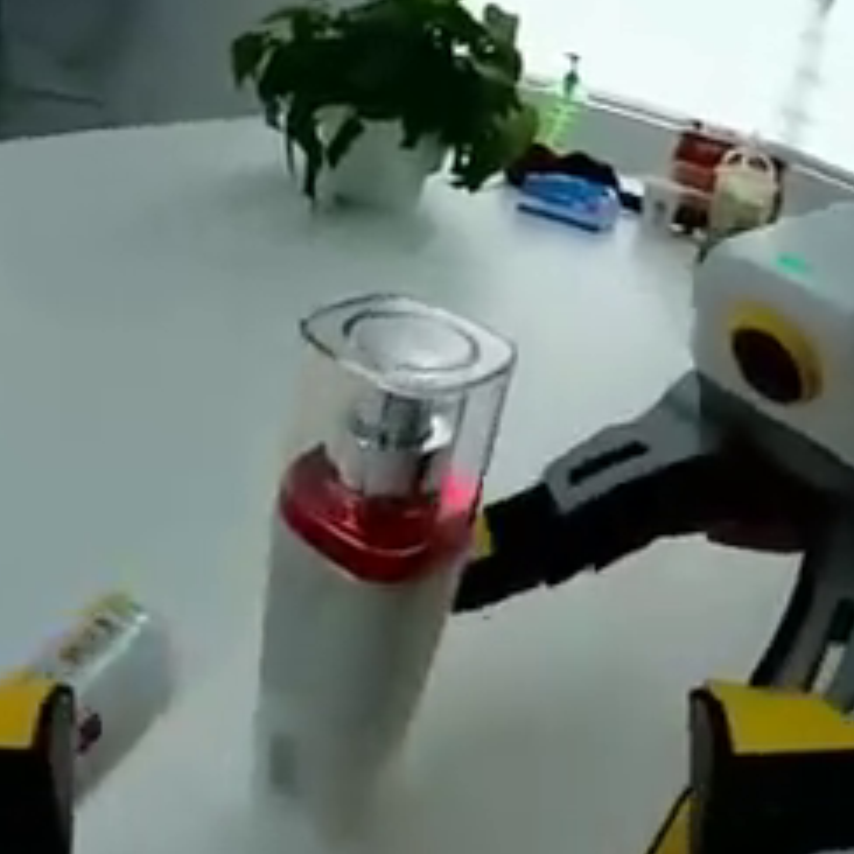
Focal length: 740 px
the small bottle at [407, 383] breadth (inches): 1.6
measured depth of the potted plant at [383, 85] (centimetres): 79.2
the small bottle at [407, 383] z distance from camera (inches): 5.5
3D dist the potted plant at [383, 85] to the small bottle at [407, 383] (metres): 0.724
